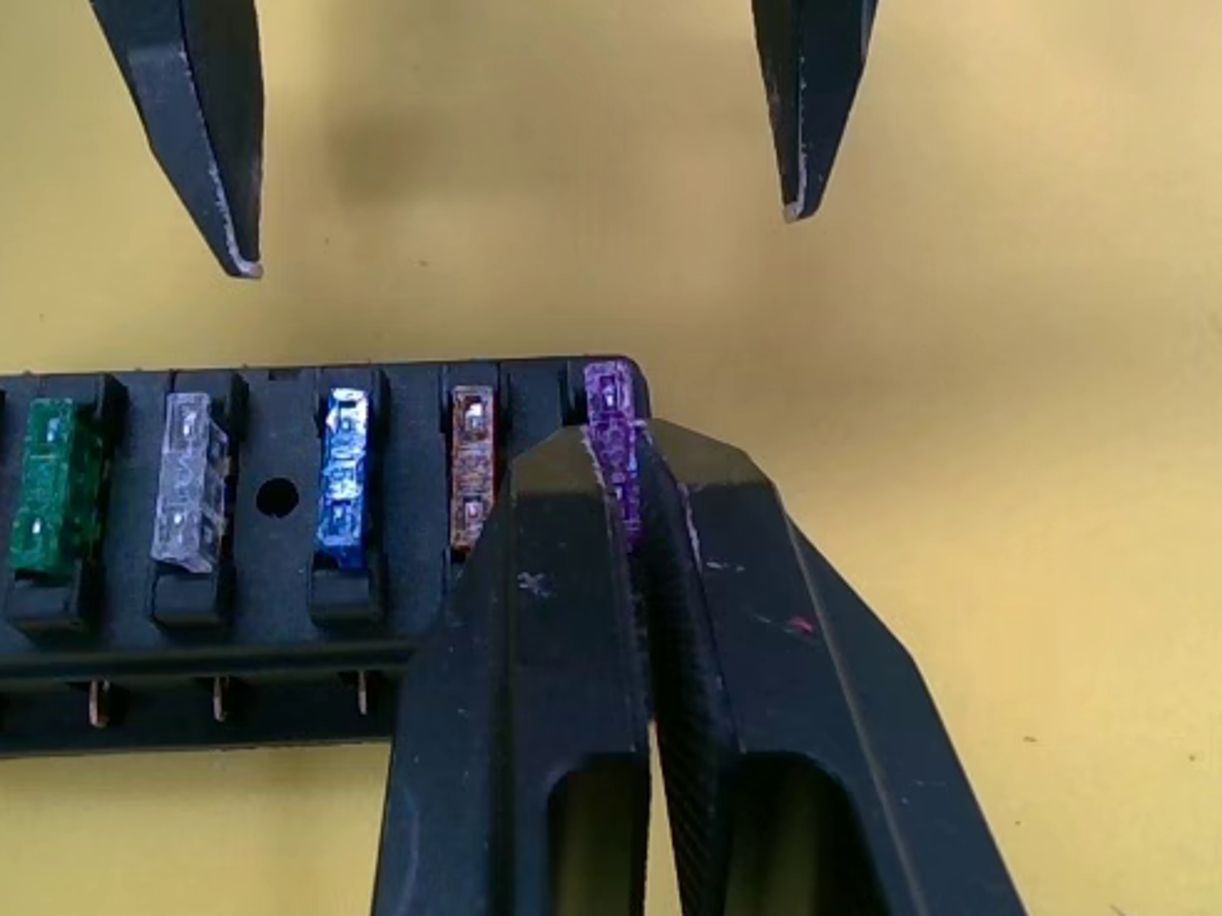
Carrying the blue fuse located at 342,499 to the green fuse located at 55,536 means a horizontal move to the left in the frame.
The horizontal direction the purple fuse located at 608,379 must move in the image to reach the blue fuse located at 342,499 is left.
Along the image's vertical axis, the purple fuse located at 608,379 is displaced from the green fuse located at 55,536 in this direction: up.
